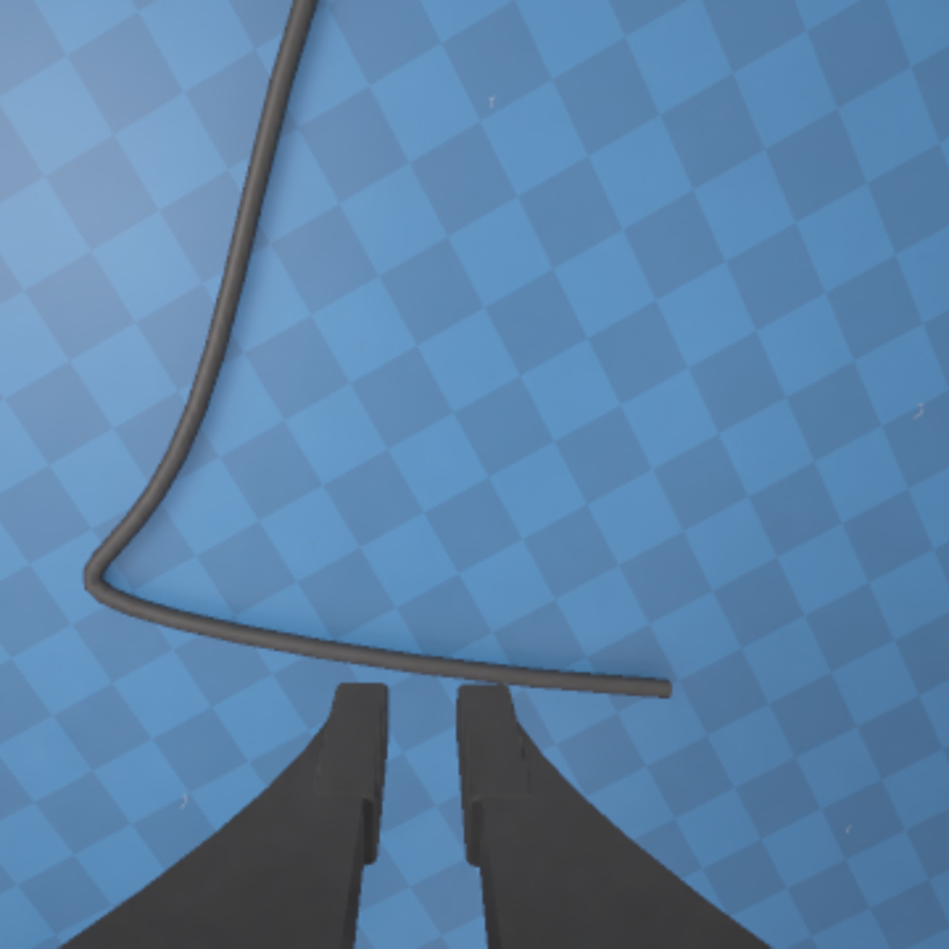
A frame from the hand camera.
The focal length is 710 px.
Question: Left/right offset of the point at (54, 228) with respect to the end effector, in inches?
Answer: 4.1in to the left

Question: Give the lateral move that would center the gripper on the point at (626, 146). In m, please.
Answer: 0.057m to the right

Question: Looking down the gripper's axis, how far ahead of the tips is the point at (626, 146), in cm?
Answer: about 11.0cm

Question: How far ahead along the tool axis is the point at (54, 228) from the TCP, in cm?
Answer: about 10.3cm

